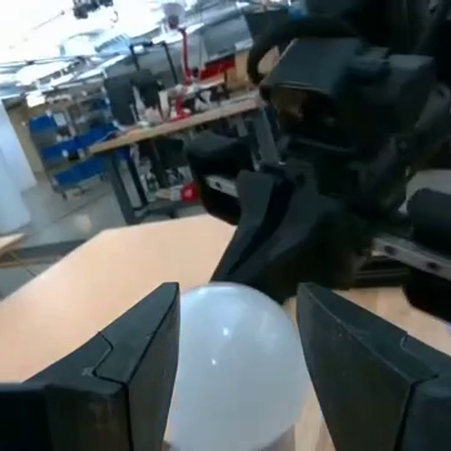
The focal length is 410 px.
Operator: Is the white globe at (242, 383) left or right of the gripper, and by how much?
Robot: Approximately 0.2 cm to the right.
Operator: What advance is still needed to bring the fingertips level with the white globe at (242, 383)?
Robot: Roughly 0.6 cm.
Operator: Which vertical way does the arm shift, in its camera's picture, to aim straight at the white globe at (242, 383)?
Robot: It's down.
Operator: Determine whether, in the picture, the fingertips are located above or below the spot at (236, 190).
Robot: In the picture, the fingertips are below the spot at (236, 190).
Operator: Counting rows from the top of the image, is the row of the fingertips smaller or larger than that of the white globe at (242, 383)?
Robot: The row number is smaller for the fingertips.
